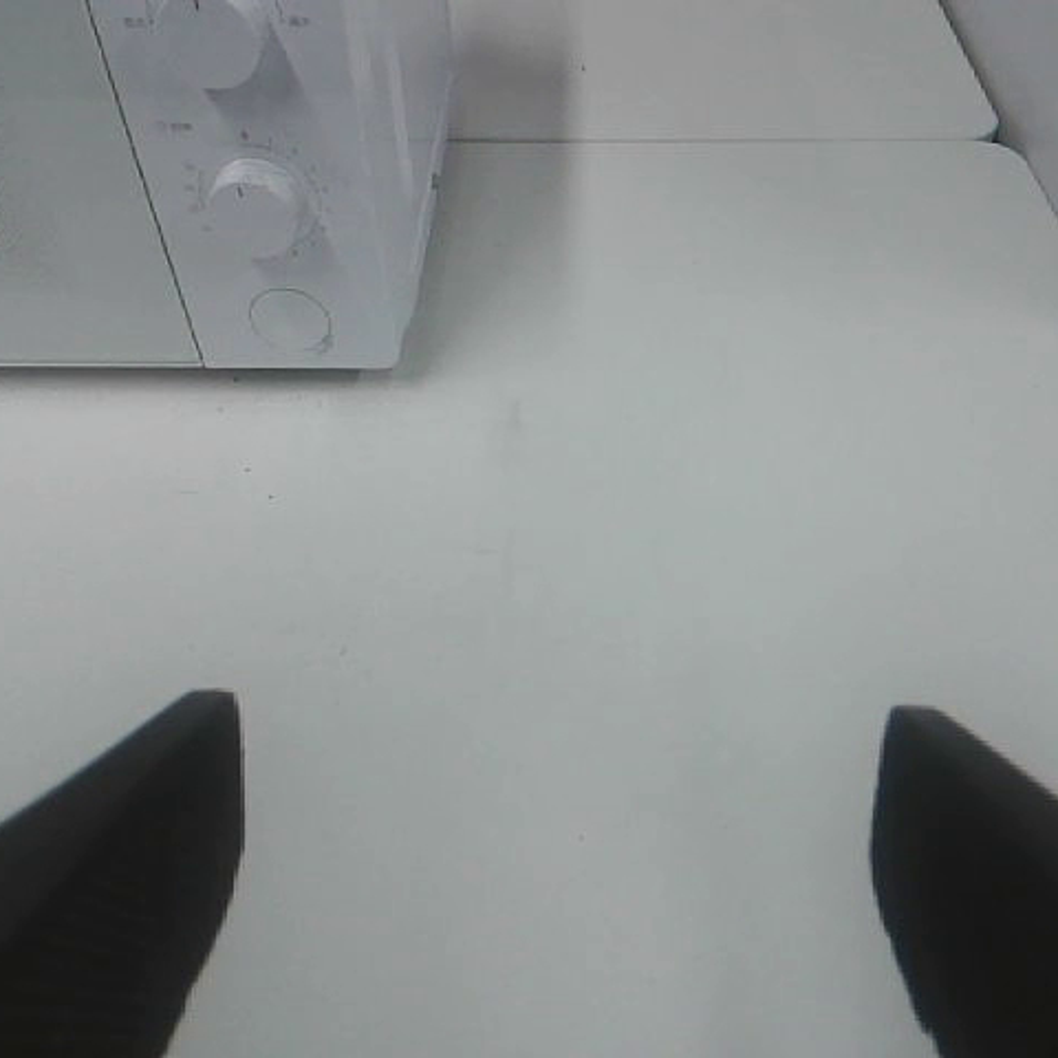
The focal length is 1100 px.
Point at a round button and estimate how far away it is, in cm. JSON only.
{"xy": [289, 322], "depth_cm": 49.6}
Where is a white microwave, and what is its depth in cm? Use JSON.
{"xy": [378, 133], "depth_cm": 45.6}
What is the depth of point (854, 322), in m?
0.561
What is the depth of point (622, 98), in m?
0.720
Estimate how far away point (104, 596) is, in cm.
44.7
